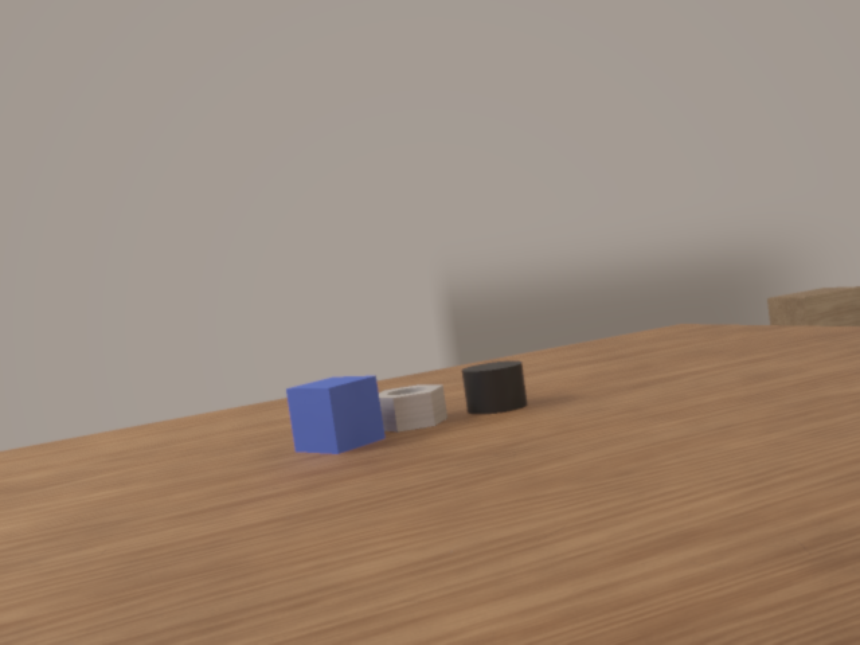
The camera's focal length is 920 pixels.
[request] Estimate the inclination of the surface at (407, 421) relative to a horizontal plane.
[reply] 90 degrees
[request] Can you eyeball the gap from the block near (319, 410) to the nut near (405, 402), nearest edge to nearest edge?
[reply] 1.2 centimetres
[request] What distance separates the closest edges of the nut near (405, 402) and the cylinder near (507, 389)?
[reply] 1.2 centimetres
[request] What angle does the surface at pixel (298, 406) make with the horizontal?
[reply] 90 degrees
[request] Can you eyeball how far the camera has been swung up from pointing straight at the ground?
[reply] 86 degrees
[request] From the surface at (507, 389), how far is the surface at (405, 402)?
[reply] 5.3 centimetres
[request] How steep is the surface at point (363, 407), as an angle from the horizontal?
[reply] 90 degrees
